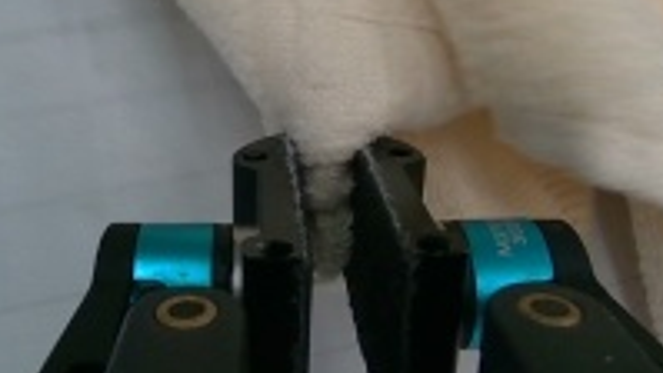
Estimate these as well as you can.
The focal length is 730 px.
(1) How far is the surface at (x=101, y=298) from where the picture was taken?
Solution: Approx. 7.8 cm
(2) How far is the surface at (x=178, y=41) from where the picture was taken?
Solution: Approx. 15.0 cm
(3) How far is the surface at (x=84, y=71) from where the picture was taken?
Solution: Approx. 14.3 cm
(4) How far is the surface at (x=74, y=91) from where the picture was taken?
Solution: Approx. 14.1 cm
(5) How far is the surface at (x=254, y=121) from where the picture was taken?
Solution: Approx. 14.6 cm
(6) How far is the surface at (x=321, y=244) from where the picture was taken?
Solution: Approx. 11.1 cm
